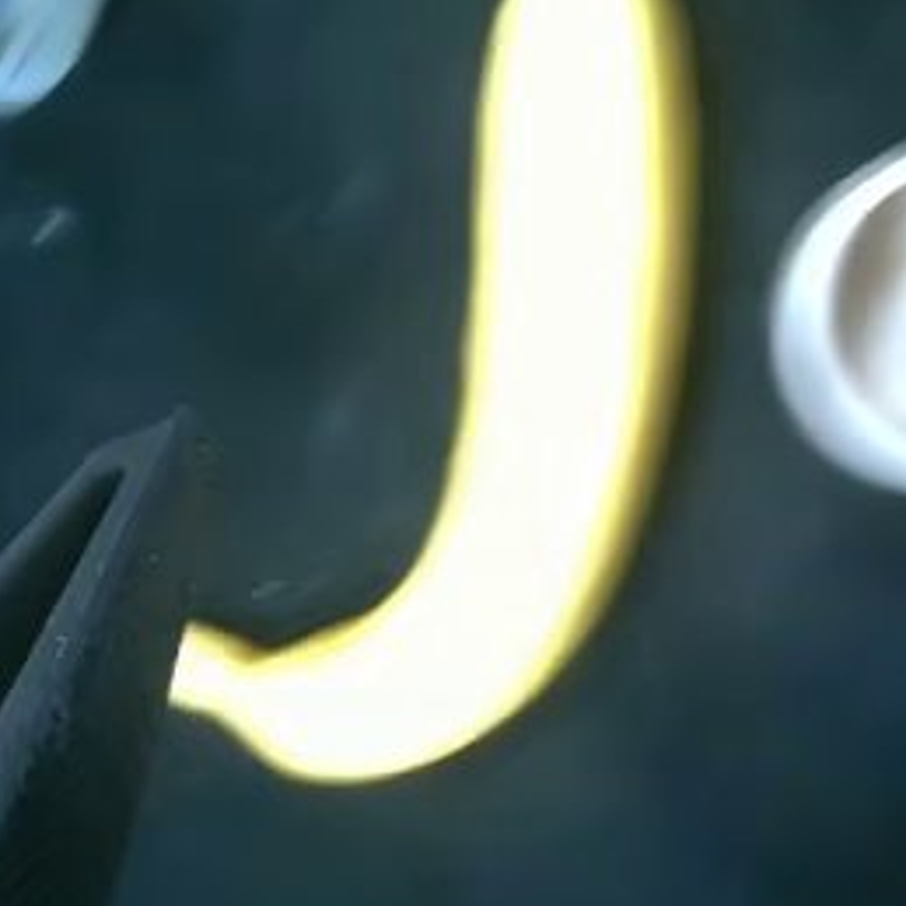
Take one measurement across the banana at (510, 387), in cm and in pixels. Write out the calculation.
Actual span ≈ 16.7 cm
Edge pixels: (319, 781), (686, 26)
Span in pixels = √((686 - 319)² + (781 - 26)²) = 839 px
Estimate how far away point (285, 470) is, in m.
0.245
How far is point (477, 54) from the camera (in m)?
0.208
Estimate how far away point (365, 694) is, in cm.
23.1
